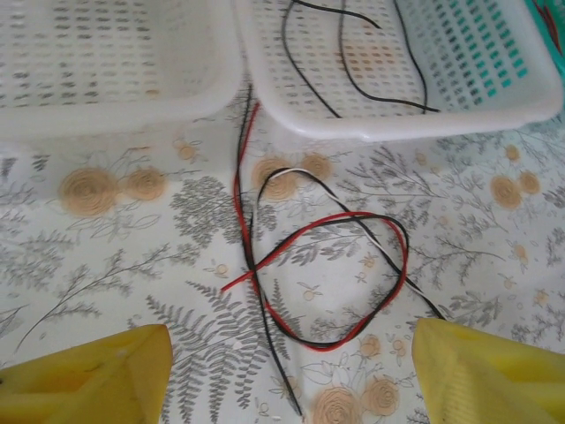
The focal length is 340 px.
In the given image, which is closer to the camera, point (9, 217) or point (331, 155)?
point (9, 217)

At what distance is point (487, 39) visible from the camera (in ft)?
1.06

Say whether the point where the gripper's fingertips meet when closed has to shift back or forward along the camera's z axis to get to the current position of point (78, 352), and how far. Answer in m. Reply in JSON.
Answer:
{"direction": "back", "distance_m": 0.019}

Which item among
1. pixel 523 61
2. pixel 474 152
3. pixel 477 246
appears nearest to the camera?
pixel 523 61

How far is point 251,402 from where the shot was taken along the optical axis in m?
0.24

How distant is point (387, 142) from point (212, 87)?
212mm

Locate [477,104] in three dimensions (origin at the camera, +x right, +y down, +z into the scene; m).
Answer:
(0.189, -0.106, 0.336)

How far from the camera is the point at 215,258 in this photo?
27.0 cm

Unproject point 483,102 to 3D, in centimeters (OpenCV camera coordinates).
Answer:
(19.2, -10.7, 33.0)

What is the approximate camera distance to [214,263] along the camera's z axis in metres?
0.27

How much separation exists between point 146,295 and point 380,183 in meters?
0.23

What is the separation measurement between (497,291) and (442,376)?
308 millimetres

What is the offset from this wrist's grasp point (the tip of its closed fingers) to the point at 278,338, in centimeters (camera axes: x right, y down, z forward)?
(-0.7, 6.2, 17.0)

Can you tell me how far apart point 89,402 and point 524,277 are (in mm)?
399

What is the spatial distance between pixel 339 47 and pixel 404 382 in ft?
1.08

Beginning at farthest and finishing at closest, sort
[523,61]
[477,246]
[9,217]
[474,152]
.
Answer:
[474,152] → [477,246] → [523,61] → [9,217]

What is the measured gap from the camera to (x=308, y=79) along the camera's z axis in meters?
0.34

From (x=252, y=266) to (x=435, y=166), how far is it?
0.22 meters

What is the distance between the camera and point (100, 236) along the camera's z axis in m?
0.25

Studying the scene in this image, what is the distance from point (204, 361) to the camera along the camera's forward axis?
0.804 feet

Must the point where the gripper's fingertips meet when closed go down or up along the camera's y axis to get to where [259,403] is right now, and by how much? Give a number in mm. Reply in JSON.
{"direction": "down", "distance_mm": 103}

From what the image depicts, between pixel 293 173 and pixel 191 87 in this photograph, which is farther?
pixel 293 173

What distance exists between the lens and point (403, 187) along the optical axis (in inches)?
13.35

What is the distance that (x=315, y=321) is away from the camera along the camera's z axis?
275mm

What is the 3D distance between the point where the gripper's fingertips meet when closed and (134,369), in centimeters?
4.0

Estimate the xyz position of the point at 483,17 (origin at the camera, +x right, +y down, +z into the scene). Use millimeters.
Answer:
(190, -187, 326)

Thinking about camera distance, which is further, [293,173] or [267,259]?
[293,173]
